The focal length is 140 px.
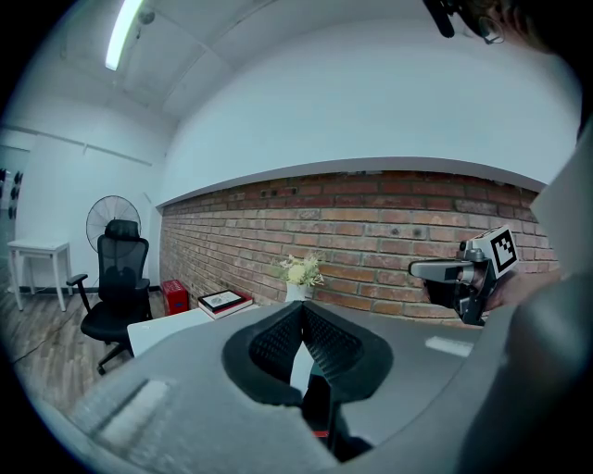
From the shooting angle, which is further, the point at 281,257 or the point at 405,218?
the point at 281,257

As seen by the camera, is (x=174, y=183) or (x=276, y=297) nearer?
(x=276, y=297)

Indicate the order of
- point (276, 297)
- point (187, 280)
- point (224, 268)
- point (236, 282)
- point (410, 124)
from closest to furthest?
1. point (410, 124)
2. point (276, 297)
3. point (236, 282)
4. point (224, 268)
5. point (187, 280)

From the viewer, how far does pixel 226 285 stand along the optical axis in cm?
85.6

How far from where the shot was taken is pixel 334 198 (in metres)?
0.582

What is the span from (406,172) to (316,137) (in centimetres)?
38.7

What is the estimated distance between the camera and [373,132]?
387 millimetres

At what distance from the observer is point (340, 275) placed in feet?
1.795

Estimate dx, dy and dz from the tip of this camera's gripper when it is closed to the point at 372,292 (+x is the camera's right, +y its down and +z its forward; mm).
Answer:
(278, 169, 375)

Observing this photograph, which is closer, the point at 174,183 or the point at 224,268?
the point at 224,268

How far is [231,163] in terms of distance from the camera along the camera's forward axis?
70.7cm

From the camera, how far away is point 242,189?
2.783 feet

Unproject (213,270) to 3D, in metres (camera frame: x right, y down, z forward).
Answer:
(-0.632, 0.267, 0.934)

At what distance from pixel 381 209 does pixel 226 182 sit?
81.9 cm

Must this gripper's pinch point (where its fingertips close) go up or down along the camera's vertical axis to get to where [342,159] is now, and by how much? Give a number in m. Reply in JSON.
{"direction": "up", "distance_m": 0.314}

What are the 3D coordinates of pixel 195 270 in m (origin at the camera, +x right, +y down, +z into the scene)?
(-0.936, 0.325, 1.081)

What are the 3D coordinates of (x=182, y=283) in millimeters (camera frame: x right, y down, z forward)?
(-1278, 537, 1233)

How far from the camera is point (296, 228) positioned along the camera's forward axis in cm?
65.4

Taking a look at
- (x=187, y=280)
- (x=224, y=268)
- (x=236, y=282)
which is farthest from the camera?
(x=187, y=280)

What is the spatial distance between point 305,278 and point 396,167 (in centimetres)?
51.1

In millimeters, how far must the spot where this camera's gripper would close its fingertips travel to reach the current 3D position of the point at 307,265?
359

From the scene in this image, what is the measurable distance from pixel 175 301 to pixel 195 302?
0.238 m

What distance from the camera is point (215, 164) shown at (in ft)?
2.597

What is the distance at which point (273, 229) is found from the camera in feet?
2.334

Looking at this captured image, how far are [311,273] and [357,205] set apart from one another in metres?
0.329

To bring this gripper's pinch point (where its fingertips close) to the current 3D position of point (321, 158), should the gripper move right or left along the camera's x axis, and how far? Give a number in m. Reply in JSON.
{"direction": "right", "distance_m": 0.078}

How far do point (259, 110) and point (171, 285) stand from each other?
174.1 cm
